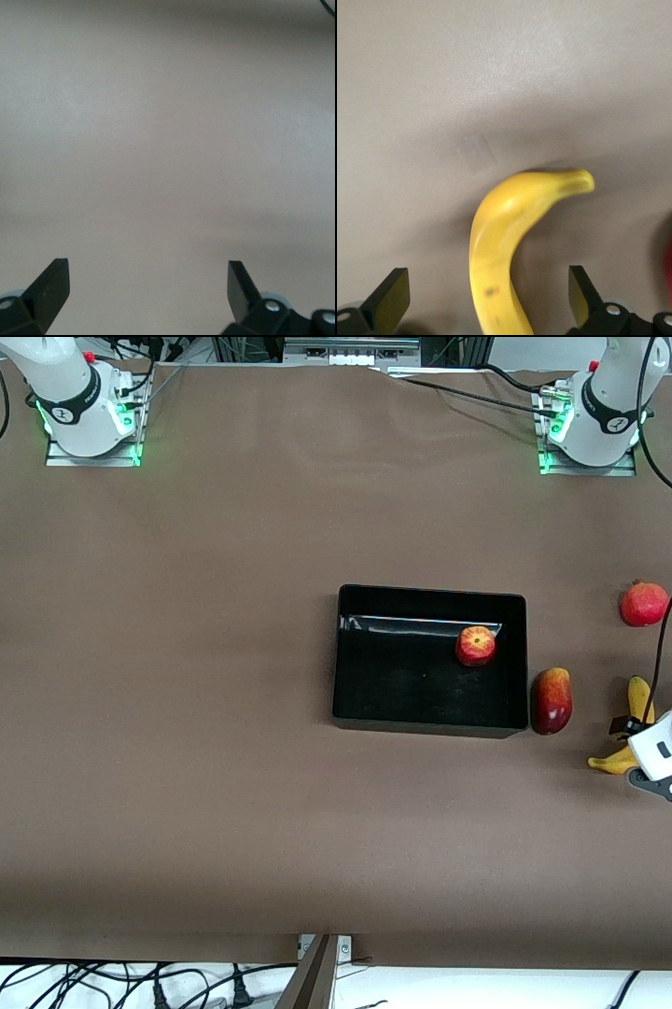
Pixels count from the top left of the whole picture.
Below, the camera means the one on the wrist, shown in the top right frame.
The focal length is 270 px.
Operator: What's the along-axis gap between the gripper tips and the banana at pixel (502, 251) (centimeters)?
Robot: 2.6 centimeters along the approach axis.
